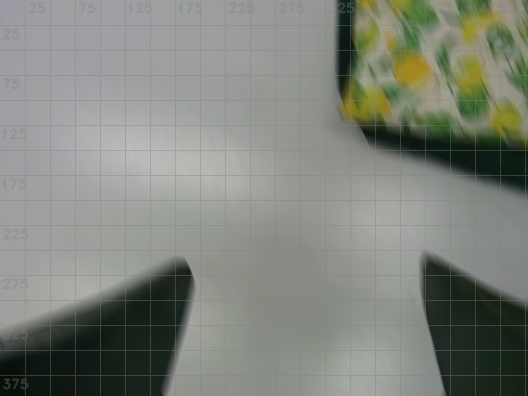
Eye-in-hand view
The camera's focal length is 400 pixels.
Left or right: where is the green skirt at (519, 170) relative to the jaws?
Right for the green skirt at (519, 170).
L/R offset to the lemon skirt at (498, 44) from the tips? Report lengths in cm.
Should be 12.5 cm right.
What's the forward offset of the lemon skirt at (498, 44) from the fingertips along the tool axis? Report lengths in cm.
Approx. 17.3 cm.
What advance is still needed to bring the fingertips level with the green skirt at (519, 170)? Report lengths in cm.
The green skirt at (519, 170) is 13.9 cm ahead.
